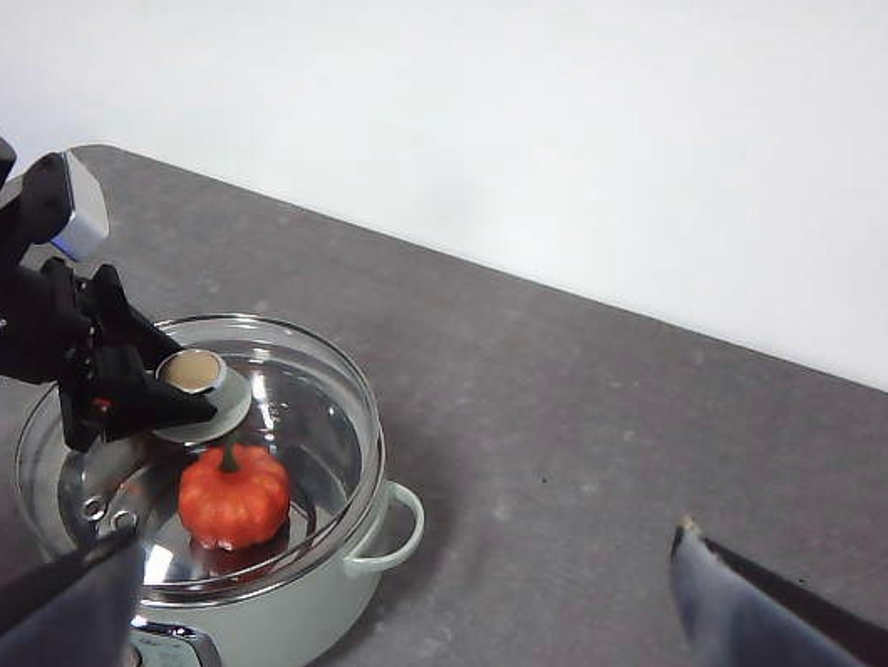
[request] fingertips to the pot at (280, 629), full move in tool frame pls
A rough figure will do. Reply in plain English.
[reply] 8 cm left, 24 cm down and 28 cm forward from the fingertips.
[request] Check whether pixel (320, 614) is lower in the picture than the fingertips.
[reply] Yes.
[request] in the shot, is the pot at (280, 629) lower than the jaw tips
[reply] Yes.
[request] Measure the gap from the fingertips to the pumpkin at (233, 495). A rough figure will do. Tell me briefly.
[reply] 43 cm in a straight line.
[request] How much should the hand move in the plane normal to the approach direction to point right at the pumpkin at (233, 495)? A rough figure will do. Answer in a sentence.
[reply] The sideways and vertical offset from the gripper's axis to the pumpkin at (233, 495) is 12 cm left and 19 cm down.
